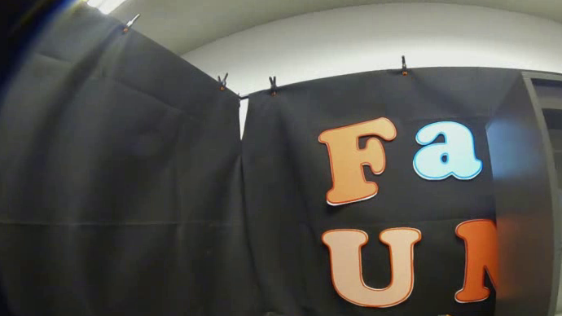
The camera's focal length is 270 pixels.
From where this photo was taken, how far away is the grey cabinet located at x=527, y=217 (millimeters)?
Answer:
306
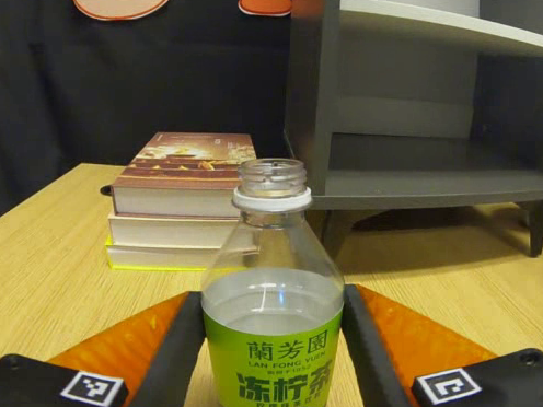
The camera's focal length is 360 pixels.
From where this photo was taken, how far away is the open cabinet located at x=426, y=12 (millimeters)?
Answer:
264
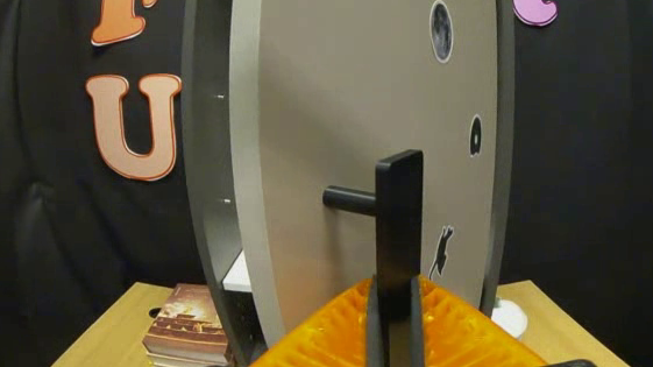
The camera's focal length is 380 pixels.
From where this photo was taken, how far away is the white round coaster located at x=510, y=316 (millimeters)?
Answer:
659
